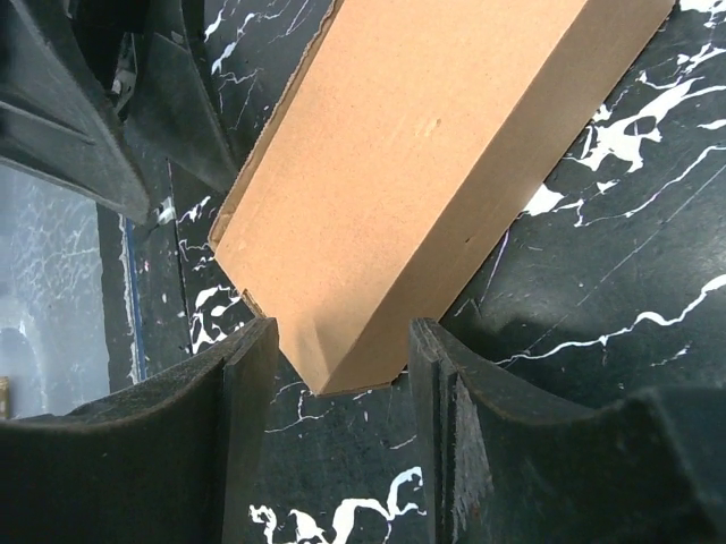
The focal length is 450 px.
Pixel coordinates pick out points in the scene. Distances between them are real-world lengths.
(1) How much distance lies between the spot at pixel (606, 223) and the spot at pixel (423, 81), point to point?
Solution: 8.2 centimetres
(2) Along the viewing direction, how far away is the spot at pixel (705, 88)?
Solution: 14.4 centimetres
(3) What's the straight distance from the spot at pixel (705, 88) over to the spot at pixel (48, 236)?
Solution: 60.2 centimetres
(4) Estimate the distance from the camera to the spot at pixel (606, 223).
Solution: 15.8 centimetres
